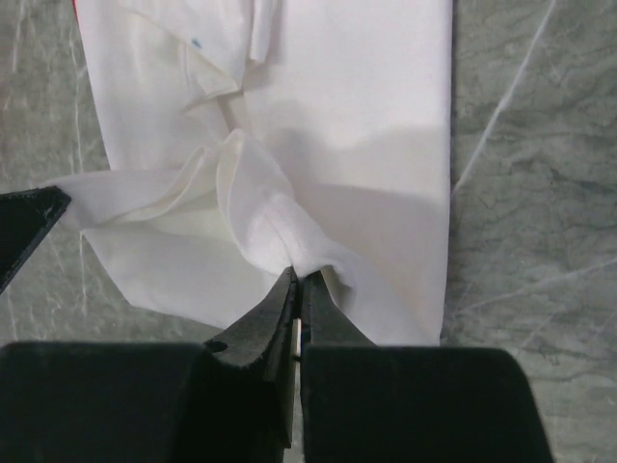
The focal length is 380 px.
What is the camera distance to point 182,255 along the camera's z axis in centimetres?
28.5

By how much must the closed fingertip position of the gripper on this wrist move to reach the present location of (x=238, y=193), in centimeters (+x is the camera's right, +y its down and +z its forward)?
(-3.1, -3.5, 3.0)

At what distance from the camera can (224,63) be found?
204 millimetres

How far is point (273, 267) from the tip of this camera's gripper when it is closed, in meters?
0.01

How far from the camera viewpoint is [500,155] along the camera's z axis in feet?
0.60

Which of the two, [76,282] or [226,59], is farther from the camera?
[76,282]

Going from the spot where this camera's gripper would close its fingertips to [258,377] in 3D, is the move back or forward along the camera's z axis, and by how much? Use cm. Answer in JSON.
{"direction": "back", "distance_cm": 10.4}

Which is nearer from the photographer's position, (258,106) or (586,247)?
(586,247)

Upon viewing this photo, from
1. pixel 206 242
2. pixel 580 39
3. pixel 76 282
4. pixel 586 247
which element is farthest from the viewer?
pixel 76 282

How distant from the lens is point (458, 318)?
0.731 ft

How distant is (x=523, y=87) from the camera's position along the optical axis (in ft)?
0.56

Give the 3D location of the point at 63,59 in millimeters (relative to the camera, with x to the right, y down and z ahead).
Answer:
(-198, -133, 293)

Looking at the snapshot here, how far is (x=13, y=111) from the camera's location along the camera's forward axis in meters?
0.34

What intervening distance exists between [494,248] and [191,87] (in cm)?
20.5

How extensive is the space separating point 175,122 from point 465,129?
185 mm

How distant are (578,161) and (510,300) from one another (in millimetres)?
79

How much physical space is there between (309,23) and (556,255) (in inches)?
6.82

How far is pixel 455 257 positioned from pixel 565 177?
0.07m

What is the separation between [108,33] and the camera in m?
0.25

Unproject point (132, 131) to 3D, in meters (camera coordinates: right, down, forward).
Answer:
(-0.134, -0.071, 0.275)

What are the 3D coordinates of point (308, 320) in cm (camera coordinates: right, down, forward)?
(-0.2, 2.2, 9.3)

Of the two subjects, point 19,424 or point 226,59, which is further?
point 226,59

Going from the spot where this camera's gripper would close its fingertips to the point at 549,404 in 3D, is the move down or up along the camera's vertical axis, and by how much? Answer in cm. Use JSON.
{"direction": "down", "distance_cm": 8.2}

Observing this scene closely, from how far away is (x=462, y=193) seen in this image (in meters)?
0.20

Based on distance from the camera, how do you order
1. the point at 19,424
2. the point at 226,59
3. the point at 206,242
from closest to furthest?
the point at 19,424 → the point at 226,59 → the point at 206,242

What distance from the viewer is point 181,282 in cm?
29.5

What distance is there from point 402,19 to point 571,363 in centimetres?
19.9
